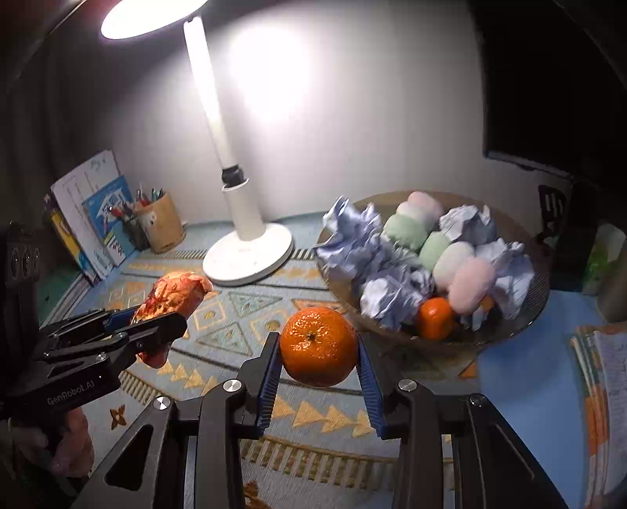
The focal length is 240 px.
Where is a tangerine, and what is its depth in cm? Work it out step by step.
Location: (318, 342)
Opposite edges: (279, 346), (357, 346)
Span in the image = 357 - 279 = 78 px
Real span: about 3.5 cm
Depth = focal length * real span / span in the image = 240 * 3.5 / 78 = 10.8 cm
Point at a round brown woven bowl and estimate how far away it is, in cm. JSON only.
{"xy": [497, 327], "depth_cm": 19.0}
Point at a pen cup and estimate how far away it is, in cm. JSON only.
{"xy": [160, 221], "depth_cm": 44.0}
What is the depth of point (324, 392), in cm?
20.7
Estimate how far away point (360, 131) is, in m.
0.314
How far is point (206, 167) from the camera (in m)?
0.416
